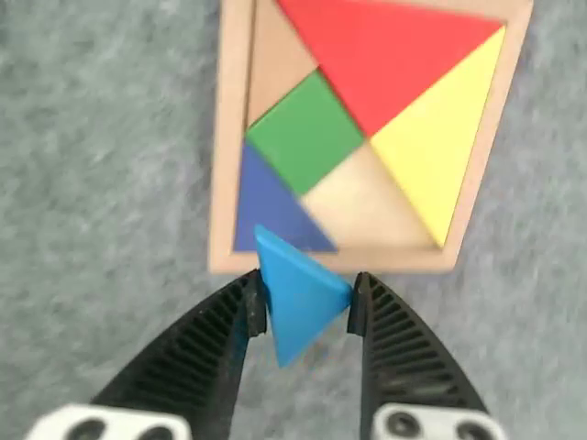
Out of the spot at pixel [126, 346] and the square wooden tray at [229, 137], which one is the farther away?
spot at pixel [126, 346]

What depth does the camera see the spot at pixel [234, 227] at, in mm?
183

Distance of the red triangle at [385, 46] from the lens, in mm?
168

